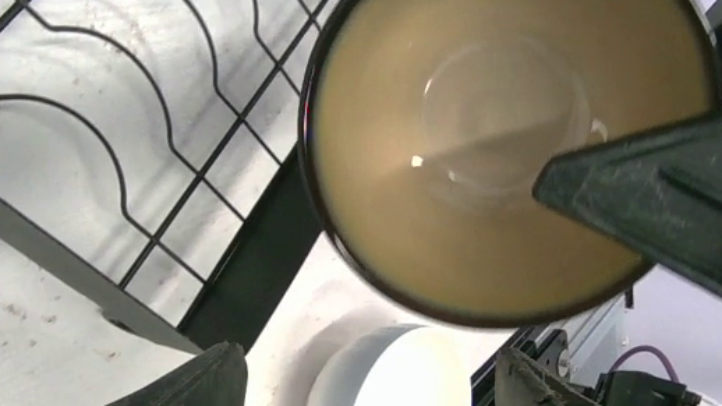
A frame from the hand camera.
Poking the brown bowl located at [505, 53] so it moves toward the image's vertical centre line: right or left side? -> right
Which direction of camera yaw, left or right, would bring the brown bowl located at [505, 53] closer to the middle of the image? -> right
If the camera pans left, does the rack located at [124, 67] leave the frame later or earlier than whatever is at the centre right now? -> later
